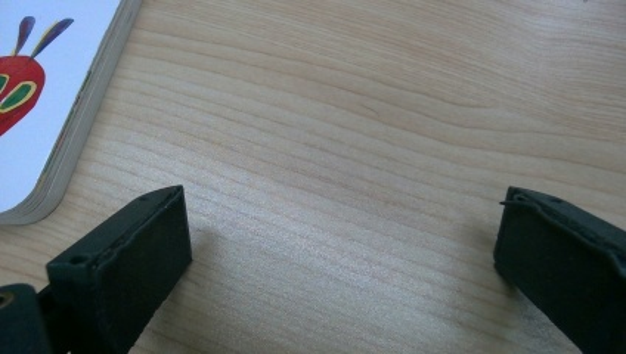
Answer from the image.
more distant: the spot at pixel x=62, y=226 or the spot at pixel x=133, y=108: The spot at pixel x=133, y=108
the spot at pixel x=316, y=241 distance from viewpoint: 9.9 cm
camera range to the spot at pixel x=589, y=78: 12.8 cm
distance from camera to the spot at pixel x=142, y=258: 6.7 cm
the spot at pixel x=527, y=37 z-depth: 13.9 cm
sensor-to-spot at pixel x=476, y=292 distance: 9.2 cm
